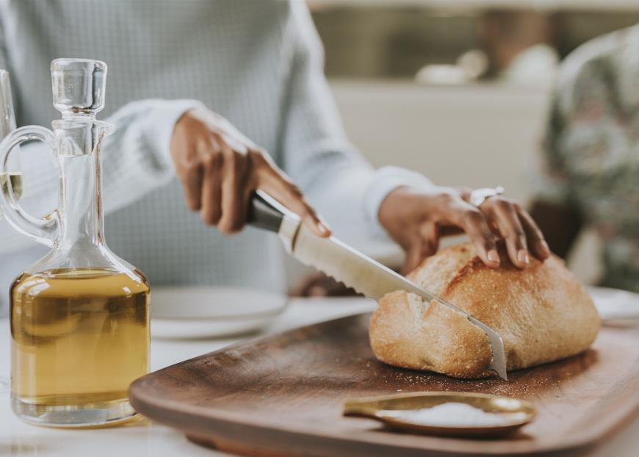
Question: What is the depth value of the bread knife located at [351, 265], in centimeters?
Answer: Looks like 98.6 cm.

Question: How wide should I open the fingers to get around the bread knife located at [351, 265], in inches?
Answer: 1.1 in wide.

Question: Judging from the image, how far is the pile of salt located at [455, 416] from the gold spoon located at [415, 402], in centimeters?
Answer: About 3.5 cm, straight-line.

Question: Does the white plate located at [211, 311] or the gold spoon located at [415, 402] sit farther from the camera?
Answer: The farther one is the white plate.

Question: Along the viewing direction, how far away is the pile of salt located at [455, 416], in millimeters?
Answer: Maybe 783 mm.

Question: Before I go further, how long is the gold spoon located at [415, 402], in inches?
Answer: That's around 5.1 in.

